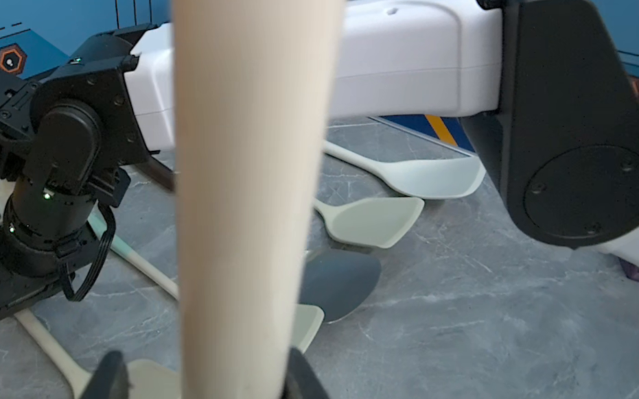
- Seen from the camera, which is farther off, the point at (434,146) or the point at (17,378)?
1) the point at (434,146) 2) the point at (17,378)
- 1)
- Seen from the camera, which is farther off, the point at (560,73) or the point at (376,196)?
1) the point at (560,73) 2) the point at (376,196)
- 2)
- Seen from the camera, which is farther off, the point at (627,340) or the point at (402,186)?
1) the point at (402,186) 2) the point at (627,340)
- 1)
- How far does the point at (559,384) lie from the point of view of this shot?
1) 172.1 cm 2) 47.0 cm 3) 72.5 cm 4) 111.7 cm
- 2)
